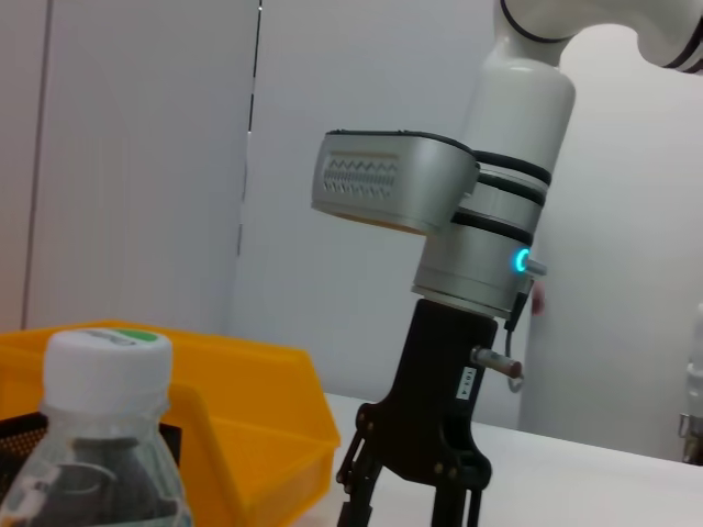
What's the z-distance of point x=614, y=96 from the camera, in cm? about 243.4cm
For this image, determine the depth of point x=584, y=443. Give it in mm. about 2498mm
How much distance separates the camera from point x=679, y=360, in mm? about 2403mm
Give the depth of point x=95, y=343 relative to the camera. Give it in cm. about 16.7cm
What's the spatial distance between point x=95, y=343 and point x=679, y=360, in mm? about 2582mm
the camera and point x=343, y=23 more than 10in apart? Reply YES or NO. YES
